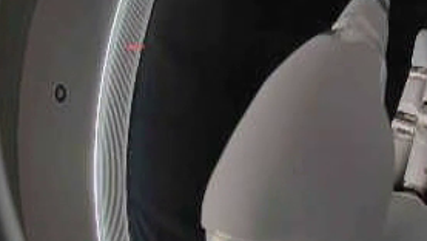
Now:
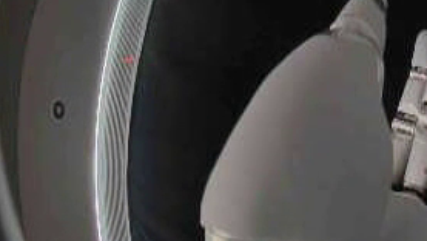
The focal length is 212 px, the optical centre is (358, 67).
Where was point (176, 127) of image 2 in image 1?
[177, 116]
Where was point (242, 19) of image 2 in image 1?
[246, 13]
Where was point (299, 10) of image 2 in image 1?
[302, 8]
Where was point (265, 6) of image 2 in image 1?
[269, 2]
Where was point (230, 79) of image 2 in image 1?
[232, 72]
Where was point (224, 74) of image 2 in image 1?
[226, 67]
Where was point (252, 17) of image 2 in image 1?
[255, 12]
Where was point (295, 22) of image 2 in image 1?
[297, 19]
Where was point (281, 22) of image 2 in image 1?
[284, 19]
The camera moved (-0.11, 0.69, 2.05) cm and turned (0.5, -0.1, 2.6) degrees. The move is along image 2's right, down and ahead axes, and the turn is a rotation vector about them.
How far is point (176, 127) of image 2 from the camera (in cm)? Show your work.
Same point in image 1: (177, 116)
Lens distortion: too large to triangulate
Depth: about 71.1 cm
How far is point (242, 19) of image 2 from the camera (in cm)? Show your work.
Same point in image 1: (246, 13)
Lens distortion: too large to triangulate
Depth: about 79.0 cm
